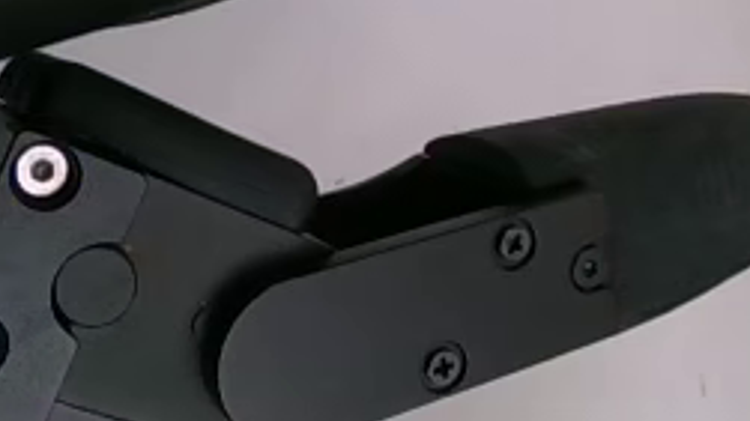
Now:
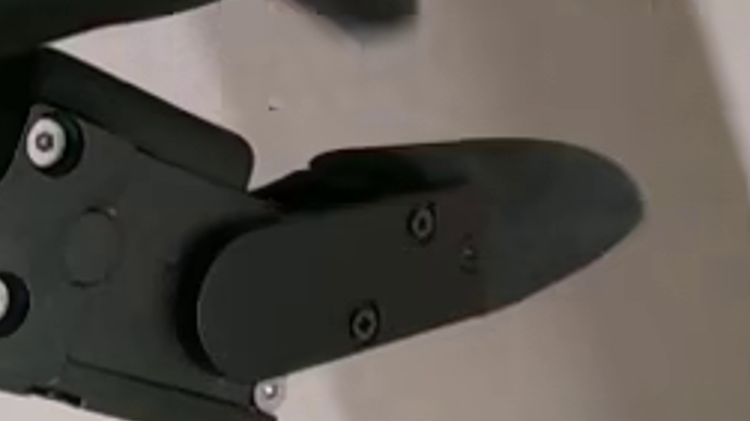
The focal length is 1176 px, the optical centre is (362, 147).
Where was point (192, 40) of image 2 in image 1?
out of view
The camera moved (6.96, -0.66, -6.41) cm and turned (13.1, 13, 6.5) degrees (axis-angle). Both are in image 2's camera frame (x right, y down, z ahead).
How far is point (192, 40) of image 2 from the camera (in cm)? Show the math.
Same point in image 1: out of view, so can't triangulate
Estimated depth ≈ 45.2 cm
